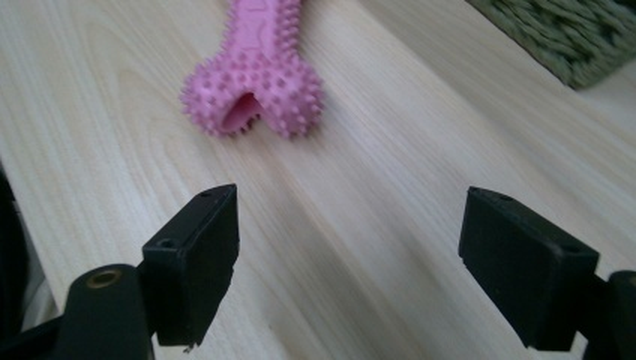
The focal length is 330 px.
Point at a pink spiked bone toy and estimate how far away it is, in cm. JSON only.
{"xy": [257, 81], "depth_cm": 12.6}
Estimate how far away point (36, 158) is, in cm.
15.5
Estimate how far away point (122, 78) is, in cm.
16.7
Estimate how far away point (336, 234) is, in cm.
13.3
